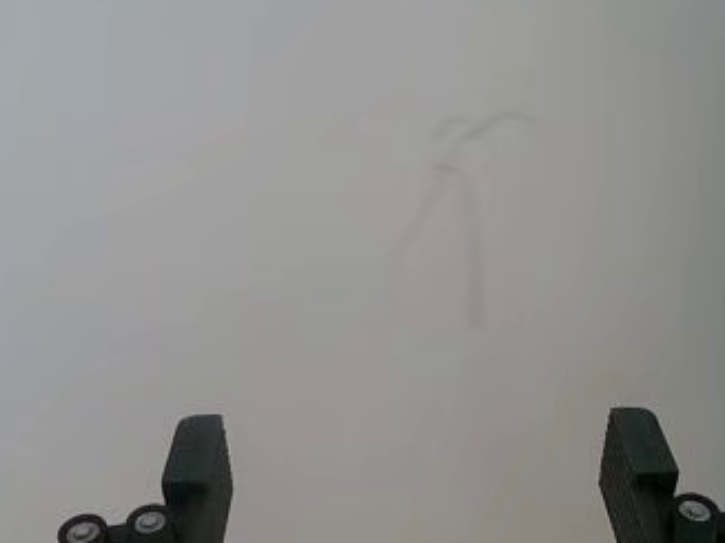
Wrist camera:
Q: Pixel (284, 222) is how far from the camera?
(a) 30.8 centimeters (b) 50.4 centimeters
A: b
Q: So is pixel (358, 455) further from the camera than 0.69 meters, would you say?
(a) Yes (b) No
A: b
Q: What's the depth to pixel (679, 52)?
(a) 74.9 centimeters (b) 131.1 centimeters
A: a
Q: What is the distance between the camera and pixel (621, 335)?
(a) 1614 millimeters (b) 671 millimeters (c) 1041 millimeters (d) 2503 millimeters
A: b
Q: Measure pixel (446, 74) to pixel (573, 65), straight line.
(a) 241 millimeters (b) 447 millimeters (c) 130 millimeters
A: c
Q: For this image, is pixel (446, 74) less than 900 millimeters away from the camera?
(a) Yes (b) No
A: a
